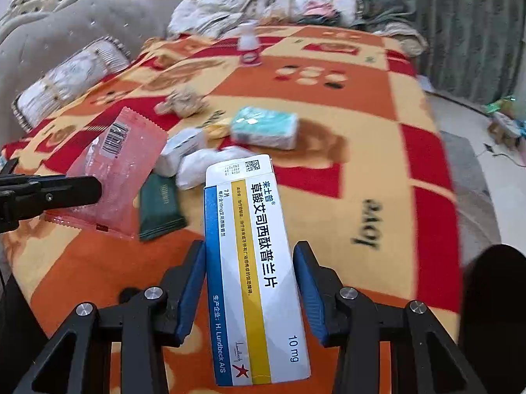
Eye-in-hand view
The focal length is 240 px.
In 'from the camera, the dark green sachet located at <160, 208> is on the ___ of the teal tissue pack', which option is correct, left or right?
left
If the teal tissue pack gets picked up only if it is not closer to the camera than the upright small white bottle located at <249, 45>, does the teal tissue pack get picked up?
no
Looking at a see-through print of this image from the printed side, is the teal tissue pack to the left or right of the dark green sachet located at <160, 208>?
right
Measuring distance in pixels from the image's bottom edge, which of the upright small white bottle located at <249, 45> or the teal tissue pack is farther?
the upright small white bottle
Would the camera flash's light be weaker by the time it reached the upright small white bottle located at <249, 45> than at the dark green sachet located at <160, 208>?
yes
